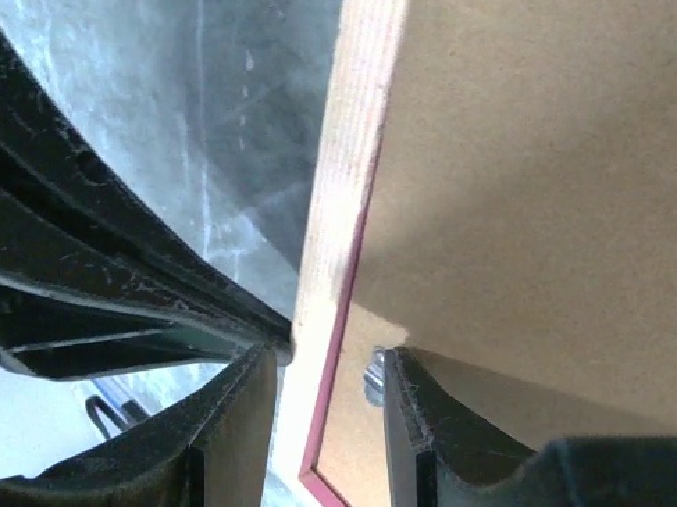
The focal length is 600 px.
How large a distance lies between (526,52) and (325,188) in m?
0.06

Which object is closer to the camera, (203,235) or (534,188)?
(534,188)

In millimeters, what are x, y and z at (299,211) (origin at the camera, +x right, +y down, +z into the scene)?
(-12, -13, 189)

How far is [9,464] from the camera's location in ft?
2.25

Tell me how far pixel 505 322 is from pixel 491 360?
0.040 feet

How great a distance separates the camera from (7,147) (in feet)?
0.45

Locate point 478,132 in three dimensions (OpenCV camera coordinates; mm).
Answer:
(24, -21, 105)

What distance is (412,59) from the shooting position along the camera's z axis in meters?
0.11

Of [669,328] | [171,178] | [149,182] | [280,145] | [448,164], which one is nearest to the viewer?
[669,328]

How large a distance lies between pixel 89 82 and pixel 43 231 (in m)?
0.14

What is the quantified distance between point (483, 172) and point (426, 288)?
0.03 metres

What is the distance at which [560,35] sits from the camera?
0.09 m

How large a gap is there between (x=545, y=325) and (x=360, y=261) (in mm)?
50

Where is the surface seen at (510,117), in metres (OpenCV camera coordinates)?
(0.028, -0.022, 0.099)

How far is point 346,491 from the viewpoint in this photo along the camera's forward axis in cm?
21.8

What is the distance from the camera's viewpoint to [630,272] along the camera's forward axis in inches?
3.69

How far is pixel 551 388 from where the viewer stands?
0.383 feet

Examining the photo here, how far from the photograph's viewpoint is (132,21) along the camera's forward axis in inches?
8.40

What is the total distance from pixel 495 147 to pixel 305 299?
0.267 ft

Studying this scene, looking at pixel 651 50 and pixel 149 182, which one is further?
pixel 149 182

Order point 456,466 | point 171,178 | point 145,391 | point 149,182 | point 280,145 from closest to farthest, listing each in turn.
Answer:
point 456,466 → point 280,145 → point 171,178 → point 149,182 → point 145,391

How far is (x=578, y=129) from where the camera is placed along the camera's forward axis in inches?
3.58

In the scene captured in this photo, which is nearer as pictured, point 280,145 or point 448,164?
point 448,164
